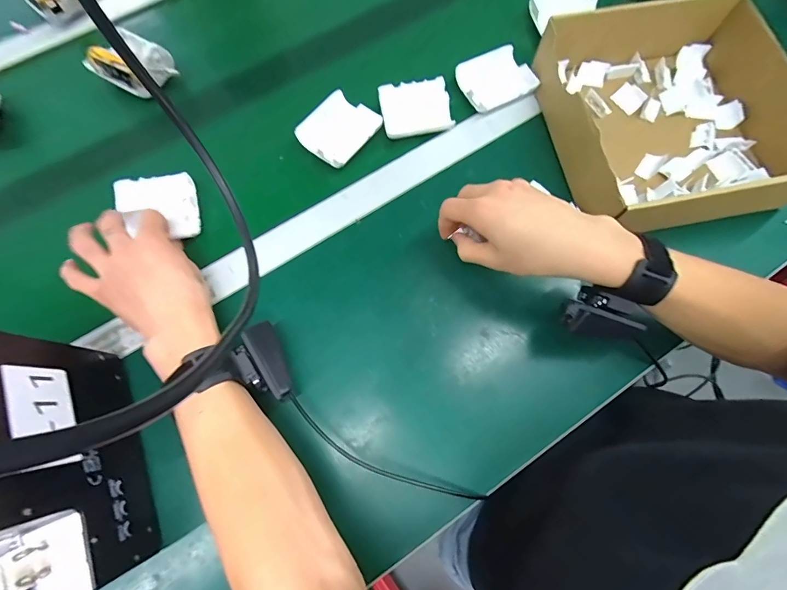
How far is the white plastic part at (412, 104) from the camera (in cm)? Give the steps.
Opposite edges: (381, 113), (449, 101)
True span ~ 8.3 cm
Apparent span = sqrt((449 - 381)**2 + (113 - 101)**2) = 69 px
Focal length ~ 380 px
Distance from the camera = focal length * true span / apparent span = 380 * 8.3 / 69 = 45.7 cm
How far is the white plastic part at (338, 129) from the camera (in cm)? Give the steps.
Opposite edges: (363, 104), (314, 155)
True span ~ 8.2 cm
Apparent span = sqrt((363 - 314)**2 + (155 - 104)**2) = 71 px
Distance from the camera = focal length * true span / apparent span = 380 * 8.2 / 71 = 43.9 cm
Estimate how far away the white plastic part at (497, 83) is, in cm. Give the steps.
Opposite edges: (464, 95), (528, 65)
True span ~ 8.5 cm
Apparent span = sqrt((528 - 464)**2 + (95 - 65)**2) = 71 px
Distance from the camera = focal length * true span / apparent span = 380 * 8.5 / 71 = 45.5 cm
